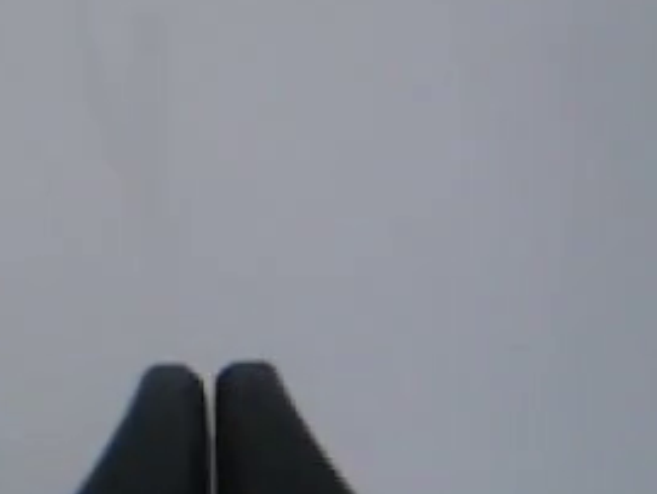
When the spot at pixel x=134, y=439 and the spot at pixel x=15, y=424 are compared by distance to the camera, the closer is the spot at pixel x=134, y=439.
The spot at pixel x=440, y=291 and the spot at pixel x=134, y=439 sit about 56.5 centimeters from each other.
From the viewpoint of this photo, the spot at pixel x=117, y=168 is 65.6 centimeters away.
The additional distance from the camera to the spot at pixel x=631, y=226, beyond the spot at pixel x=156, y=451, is 54.3 centimeters.
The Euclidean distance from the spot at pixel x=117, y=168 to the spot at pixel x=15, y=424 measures 15.9 centimeters.
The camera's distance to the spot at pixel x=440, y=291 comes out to 65.7 centimeters.
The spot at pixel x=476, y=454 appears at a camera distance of 66.8 centimeters.
